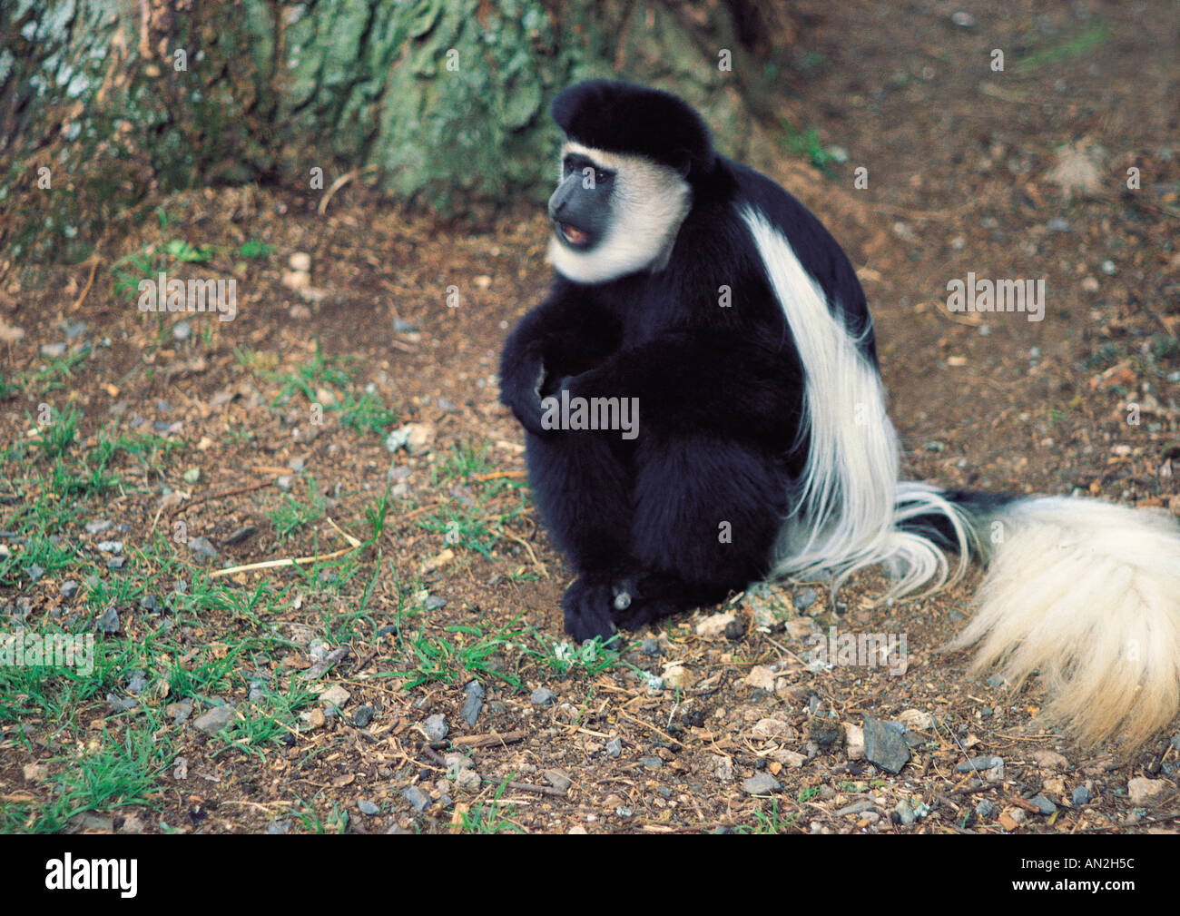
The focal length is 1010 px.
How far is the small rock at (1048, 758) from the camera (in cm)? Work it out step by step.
Edges: (1032, 757), (1067, 760)
True size: about 7.7 cm
Size in the image = sqrt((1067 - 1032)^2 + (760 - 757)^2) = 35 px
Depth = focal length * true size / size in the image = 1010 * 7.7 / 35 = 222.2 cm
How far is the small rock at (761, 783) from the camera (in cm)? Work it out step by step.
Edges: (742, 785), (780, 785)
True size: about 8.2 cm
Size in the image = 780 - 742 = 38 px
Depth = focal length * true size / size in the image = 1010 * 8.2 / 38 = 217.9 cm
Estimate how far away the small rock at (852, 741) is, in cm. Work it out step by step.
Edges: (851, 723), (855, 760)
True size: about 8.5 cm
Size in the image = sqrt((855 - 851)^2 + (760 - 723)^2) = 37 px
Depth = focal length * true size / size in the image = 1010 * 8.5 / 37 = 232.0 cm
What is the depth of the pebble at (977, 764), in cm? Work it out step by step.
Edges: (956, 766), (1004, 761)
True size: about 10.4 cm
Size in the image = sqrt((1004 - 956)^2 + (766 - 761)^2) = 48 px
Depth = focal length * true size / size in the image = 1010 * 10.4 / 48 = 218.8 cm
